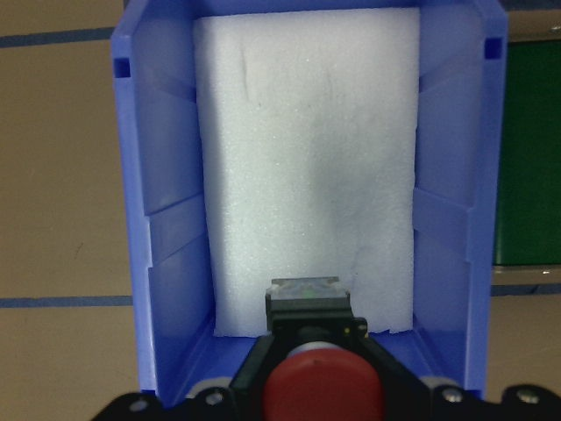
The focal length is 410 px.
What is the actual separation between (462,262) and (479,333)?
4.0 cm

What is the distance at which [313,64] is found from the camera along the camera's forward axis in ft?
1.024

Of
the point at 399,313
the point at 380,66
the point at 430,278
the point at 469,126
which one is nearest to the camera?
the point at 469,126

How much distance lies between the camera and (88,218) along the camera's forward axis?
0.373m

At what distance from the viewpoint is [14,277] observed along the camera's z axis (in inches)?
15.21

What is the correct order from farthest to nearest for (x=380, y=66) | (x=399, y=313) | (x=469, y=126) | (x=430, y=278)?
(x=399, y=313) > (x=380, y=66) > (x=430, y=278) > (x=469, y=126)

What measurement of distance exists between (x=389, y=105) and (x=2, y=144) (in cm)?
34.2

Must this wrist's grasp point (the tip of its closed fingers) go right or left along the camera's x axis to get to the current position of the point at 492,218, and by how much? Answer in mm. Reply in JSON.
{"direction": "right", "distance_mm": 98}

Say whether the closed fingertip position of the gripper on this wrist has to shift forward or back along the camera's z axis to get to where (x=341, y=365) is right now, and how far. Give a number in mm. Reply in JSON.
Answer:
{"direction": "back", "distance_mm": 37}

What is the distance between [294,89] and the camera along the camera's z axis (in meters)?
0.315

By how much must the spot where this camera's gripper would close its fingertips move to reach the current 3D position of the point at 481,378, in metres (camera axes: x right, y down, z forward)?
(0.100, 0.036, 0.069)

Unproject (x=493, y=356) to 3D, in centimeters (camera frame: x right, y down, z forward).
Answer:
(19.4, 13.3, 37.3)

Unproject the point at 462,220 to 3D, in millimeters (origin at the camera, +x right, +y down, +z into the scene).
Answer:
(99, 5, 225)

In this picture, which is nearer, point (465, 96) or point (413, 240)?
point (465, 96)

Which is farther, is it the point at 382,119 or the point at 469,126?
the point at 382,119

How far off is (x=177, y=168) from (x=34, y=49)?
0.644ft

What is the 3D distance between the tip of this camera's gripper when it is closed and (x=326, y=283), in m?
0.039

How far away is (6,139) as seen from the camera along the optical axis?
366mm

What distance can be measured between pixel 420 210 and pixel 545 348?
0.197 meters

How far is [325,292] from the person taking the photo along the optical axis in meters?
0.178

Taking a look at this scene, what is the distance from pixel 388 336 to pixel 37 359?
13.28 inches

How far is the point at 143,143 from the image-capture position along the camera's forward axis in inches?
9.04

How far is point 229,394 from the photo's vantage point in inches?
4.57

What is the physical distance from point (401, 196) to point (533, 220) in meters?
0.091

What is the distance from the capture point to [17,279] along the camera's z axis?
0.387 m

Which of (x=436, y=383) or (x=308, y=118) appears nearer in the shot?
(x=436, y=383)

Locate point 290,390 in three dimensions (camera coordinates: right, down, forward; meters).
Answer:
(0.002, 0.054, 0.122)
